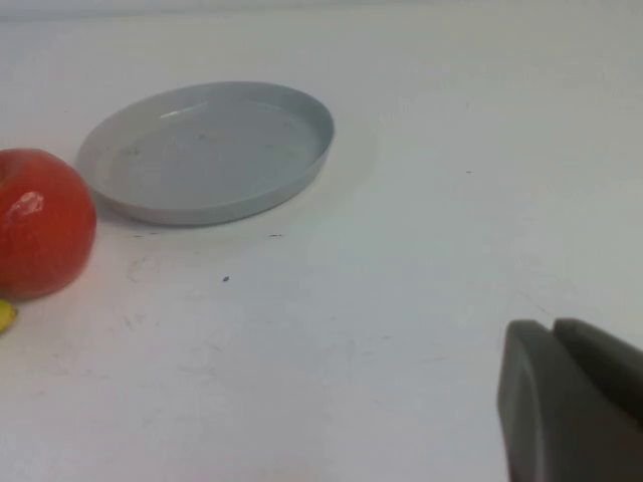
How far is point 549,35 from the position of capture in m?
0.606

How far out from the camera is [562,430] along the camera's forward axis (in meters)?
0.077

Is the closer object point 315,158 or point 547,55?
point 315,158

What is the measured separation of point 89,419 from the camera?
276 mm

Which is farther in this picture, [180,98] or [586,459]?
[180,98]

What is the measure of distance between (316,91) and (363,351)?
307 mm

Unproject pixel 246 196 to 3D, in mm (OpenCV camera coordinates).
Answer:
(-46, -36, 380)

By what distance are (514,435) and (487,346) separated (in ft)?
0.620

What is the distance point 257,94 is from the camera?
0.506 m

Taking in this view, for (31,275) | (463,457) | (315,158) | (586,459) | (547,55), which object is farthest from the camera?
(547,55)

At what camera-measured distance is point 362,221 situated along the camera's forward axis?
38.1cm

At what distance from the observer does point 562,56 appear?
1.851ft

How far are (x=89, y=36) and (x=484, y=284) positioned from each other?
1.834 feet

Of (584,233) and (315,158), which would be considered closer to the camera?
(584,233)

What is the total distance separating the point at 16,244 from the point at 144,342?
0.080m

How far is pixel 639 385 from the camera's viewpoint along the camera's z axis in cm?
9.0

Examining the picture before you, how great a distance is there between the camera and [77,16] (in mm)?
742

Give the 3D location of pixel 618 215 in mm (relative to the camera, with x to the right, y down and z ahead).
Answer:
(180, -23, 371)

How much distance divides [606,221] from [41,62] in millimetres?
557

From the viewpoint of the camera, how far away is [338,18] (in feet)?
2.252

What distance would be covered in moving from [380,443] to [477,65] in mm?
410

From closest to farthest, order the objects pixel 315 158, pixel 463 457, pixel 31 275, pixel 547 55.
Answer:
pixel 463 457 → pixel 31 275 → pixel 315 158 → pixel 547 55

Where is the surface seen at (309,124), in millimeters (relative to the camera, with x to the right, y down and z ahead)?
(-7, -100, 470)
